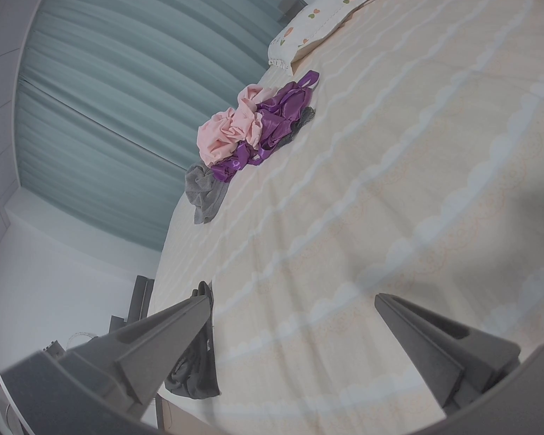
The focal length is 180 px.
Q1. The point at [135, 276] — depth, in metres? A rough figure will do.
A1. Estimated at 2.21 m.

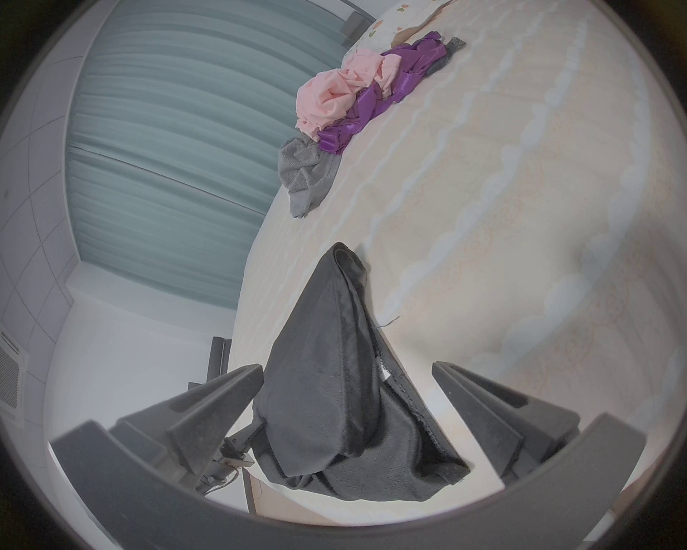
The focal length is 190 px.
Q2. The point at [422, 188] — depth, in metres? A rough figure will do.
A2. Estimated at 0.15 m.

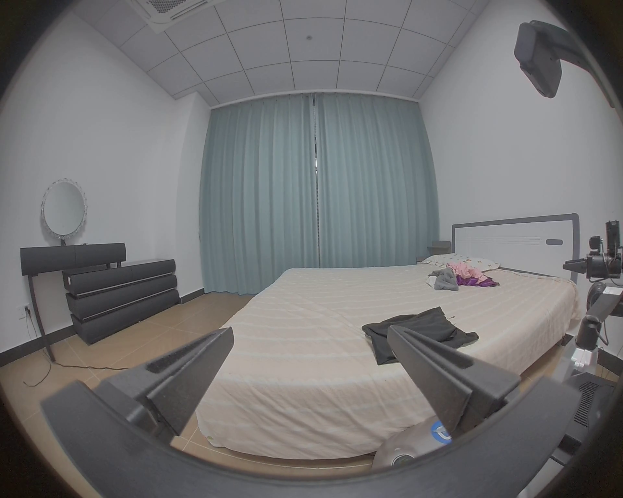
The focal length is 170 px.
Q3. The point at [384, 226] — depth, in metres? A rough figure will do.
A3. Estimated at 1.98 m.

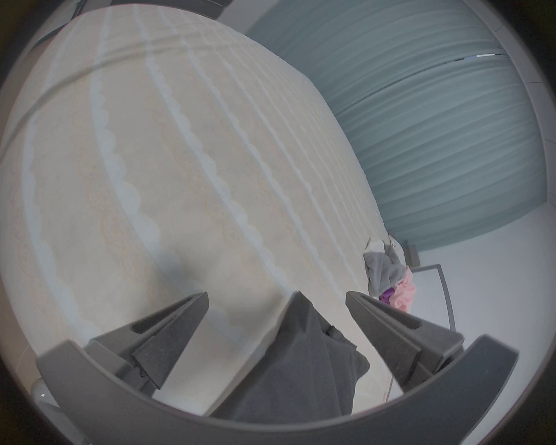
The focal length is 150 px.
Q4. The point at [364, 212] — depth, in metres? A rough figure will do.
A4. Estimated at 0.57 m.

